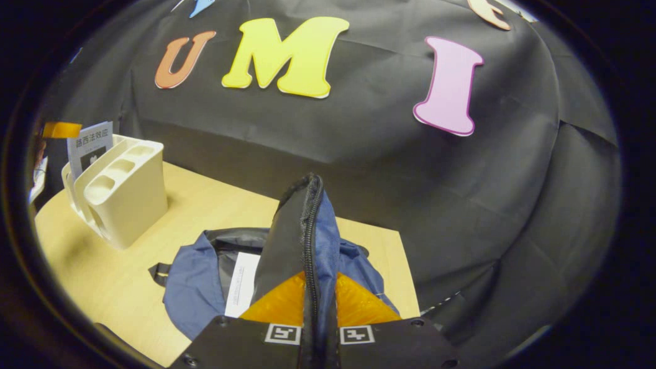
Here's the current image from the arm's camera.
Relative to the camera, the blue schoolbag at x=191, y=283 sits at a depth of 245mm.
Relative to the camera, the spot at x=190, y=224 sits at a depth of 420mm.
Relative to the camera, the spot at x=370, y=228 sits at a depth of 620mm.
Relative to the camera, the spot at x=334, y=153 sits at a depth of 535mm.
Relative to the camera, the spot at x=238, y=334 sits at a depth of 48mm.
